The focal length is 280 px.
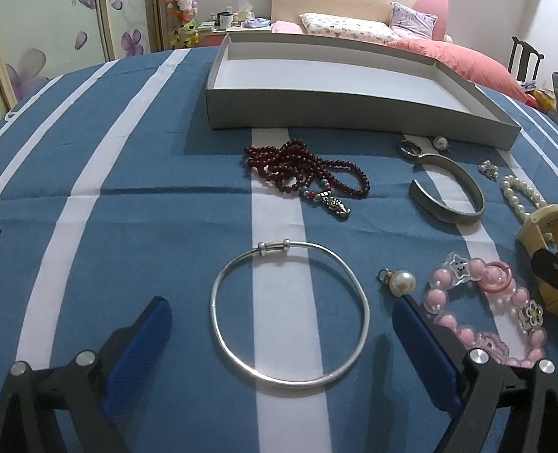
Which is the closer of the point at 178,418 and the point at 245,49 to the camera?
the point at 178,418

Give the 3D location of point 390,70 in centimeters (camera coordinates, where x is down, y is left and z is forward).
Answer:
(-22.4, -16.0, 33.4)

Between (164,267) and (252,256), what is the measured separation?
4.4cm

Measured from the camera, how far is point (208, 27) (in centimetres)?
147.1

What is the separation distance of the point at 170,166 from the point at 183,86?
143mm

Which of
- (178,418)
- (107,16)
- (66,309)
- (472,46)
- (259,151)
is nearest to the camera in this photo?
(178,418)

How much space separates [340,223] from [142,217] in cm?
11.2

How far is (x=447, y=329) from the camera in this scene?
3.09 inches

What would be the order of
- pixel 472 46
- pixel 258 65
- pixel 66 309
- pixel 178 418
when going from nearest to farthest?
pixel 178 418 < pixel 66 309 < pixel 258 65 < pixel 472 46

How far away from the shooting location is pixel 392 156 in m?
0.195

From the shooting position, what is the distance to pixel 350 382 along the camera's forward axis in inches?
3.93

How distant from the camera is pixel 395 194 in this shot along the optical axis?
170 mm

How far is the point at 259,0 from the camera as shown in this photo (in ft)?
5.140

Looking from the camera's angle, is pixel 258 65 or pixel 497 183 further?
pixel 258 65

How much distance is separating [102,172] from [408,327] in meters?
0.208

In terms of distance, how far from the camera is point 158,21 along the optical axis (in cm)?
153.6

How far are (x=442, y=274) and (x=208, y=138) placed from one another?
0.178 meters

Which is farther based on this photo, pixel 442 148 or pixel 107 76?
pixel 107 76

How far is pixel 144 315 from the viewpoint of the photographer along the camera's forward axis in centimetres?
9.2

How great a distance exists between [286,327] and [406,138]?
0.188m

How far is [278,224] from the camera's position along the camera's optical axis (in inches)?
5.87

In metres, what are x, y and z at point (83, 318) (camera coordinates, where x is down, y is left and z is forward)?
(0.045, 0.096, 0.107)

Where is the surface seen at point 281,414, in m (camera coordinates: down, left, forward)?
(0.074, -0.001, 0.091)
